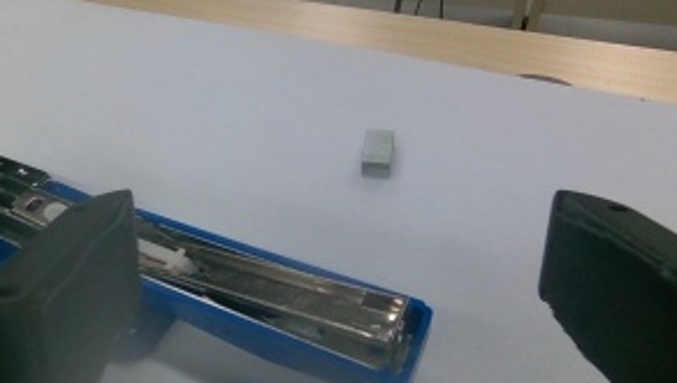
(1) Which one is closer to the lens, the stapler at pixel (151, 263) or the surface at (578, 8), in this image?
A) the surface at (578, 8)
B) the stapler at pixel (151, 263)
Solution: B) the stapler at pixel (151, 263)
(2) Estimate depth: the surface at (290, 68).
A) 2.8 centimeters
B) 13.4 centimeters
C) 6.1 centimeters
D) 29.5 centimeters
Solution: D) 29.5 centimeters
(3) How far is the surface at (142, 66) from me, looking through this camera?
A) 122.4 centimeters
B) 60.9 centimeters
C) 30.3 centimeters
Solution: C) 30.3 centimeters
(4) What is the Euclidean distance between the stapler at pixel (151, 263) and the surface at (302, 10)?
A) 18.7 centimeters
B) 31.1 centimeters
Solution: B) 31.1 centimeters
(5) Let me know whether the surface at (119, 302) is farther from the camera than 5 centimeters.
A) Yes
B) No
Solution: A) Yes
